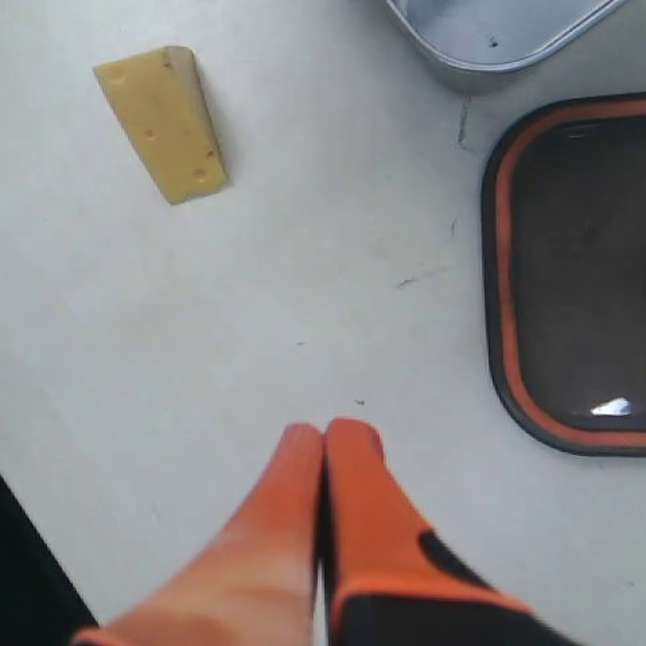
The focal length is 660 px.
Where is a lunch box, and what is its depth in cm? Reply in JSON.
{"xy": [494, 32], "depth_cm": 30.6}
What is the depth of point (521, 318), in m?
0.297
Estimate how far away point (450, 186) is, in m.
0.306
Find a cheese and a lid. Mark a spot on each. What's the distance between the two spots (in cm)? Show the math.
Cheese: at (164, 121), depth ≈ 30.1 cm
Lid: at (602, 269), depth ≈ 29.4 cm
Offset in the image plane ≈ 20.6 cm
Depth offset = 30.1 - 29.4 = 0.7 cm
Straight-line distance = sqrt(offset in the image plane^2 + depth offset^2) = sqrt(20.6^2 + 0.7^2) = 20.6 cm
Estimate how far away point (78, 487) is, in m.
0.326
